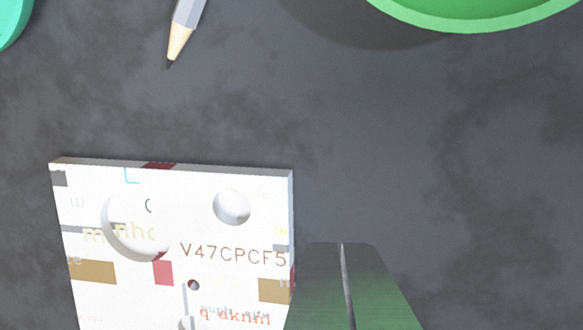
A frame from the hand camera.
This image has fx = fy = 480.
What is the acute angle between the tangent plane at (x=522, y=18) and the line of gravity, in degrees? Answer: About 90°
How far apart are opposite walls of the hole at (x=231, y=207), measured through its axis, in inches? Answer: About 0.6 inches
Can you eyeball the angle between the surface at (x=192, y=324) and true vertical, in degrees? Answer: About 90°
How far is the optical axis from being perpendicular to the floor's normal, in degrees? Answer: About 67°
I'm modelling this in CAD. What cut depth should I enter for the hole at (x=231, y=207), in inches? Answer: About 0.3 inches
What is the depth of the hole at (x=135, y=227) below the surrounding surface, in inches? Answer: About 0.2 inches
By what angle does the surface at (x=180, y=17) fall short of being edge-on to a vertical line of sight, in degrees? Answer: About 90°
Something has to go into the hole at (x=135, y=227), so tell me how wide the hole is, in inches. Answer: About 1.2 inches
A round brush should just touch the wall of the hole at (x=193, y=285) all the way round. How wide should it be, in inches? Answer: About 0.2 inches
